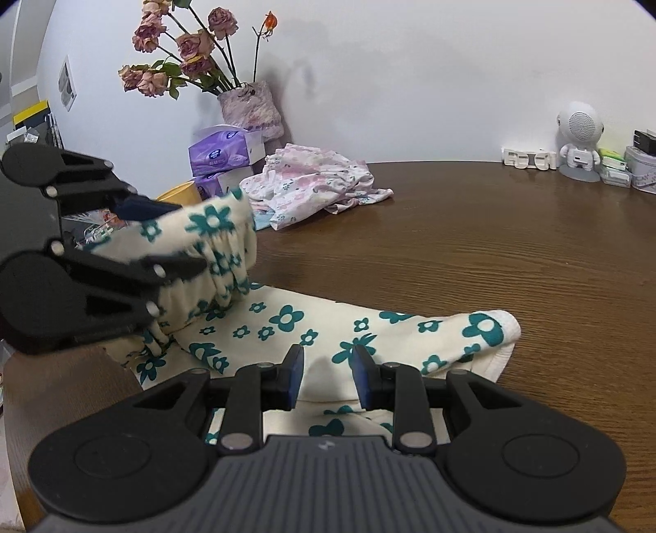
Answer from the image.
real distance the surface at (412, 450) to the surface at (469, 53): 23.8 inches
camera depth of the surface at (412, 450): 2.1 inches
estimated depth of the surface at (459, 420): 2.6 inches
